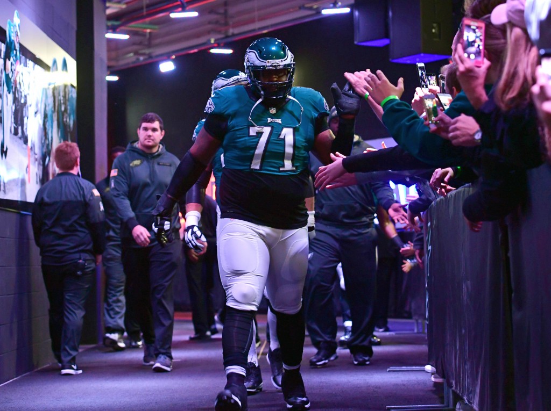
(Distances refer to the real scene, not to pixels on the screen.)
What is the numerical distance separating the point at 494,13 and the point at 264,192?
1832 millimetres

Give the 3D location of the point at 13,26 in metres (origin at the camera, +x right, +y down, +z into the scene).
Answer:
(-1.96, -1.35, 5.92)

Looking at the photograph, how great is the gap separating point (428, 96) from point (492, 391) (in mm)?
964

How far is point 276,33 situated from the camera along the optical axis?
14.1m

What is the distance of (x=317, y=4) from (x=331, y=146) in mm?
9225

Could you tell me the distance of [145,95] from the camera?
1655cm

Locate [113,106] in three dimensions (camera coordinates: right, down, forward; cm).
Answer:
(-350, -213, 1703)

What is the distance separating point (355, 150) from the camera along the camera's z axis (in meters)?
6.19

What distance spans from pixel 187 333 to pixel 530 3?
825cm

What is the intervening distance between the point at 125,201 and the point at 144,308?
2.80ft

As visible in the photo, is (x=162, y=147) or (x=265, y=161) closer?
(x=265, y=161)

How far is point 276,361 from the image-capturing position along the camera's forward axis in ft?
15.5

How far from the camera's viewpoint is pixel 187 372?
573cm

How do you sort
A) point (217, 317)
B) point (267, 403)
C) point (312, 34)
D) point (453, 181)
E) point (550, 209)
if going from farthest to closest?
point (312, 34) > point (217, 317) > point (267, 403) > point (453, 181) > point (550, 209)

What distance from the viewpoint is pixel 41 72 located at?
22.3 feet

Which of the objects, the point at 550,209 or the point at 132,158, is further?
the point at 132,158

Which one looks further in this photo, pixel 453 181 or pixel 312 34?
pixel 312 34

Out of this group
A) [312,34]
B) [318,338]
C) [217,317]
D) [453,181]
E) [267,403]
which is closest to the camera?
[453,181]

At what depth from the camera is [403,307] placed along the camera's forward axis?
1108cm

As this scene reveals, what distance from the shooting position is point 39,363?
6.46 m

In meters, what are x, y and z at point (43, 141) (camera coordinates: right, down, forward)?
(-2.01, -0.55, 6.84)

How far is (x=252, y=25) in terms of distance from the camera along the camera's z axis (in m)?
14.0

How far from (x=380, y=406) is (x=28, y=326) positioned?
3.33m
